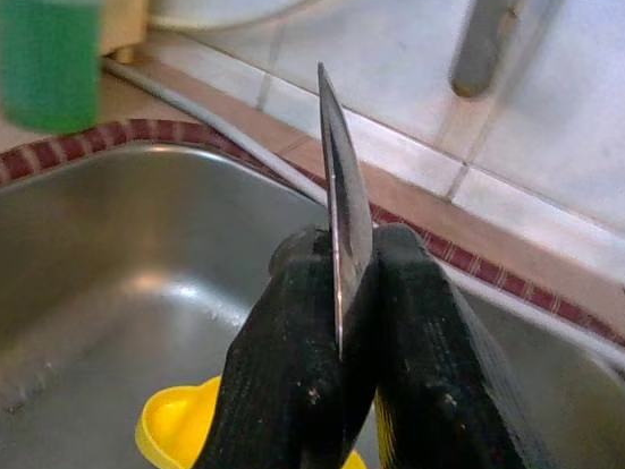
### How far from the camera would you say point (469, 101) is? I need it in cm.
Approx. 33.6 cm.

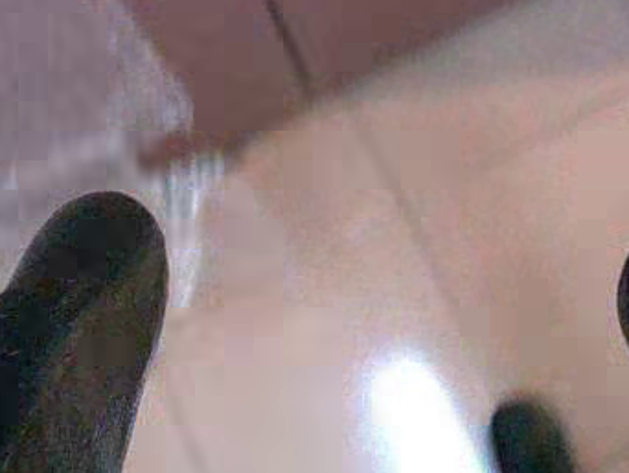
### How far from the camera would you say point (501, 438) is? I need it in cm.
Approx. 62.9 cm.

